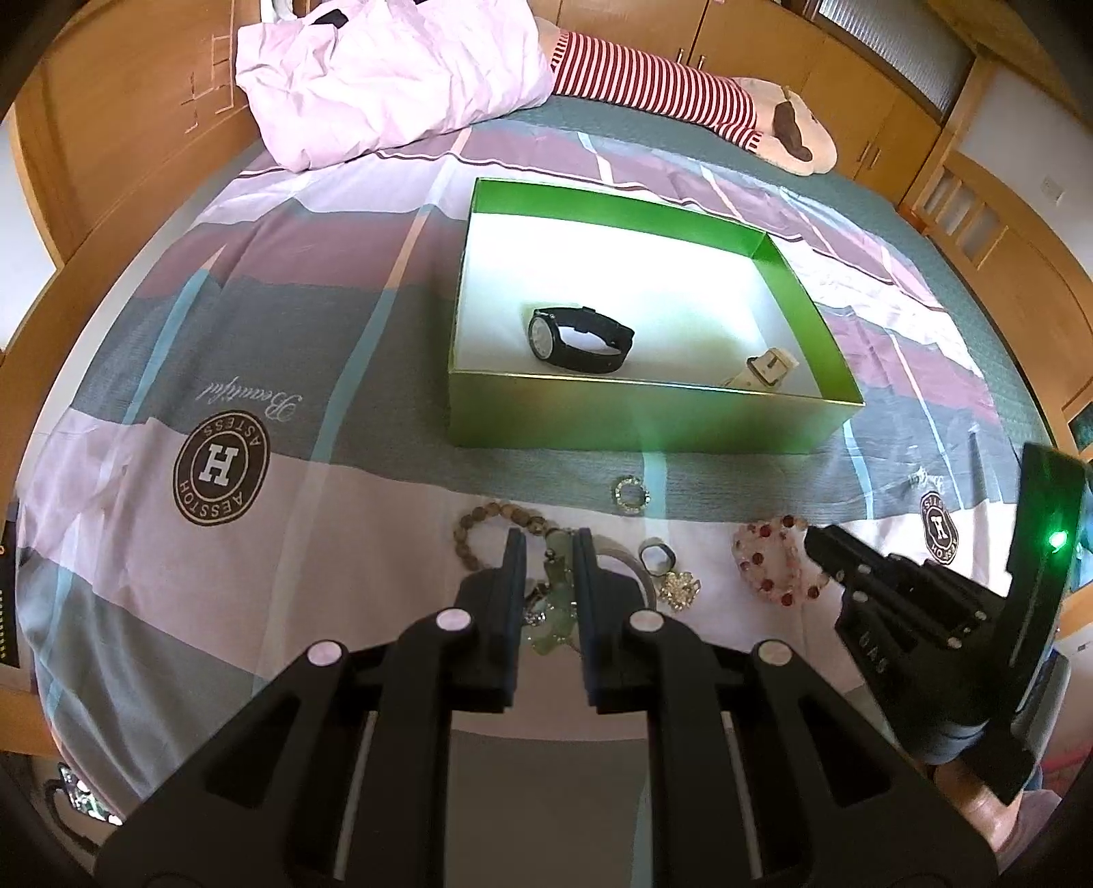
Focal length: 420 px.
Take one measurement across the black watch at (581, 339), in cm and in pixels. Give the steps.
True size: about 7.4 cm
Opposite edges: (528, 327), (629, 350)
Apparent size = sqrt((629 - 528)^2 + (350 - 327)^2) = 104 px
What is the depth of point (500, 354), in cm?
28.0
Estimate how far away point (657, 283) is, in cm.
35.4
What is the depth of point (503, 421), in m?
0.22
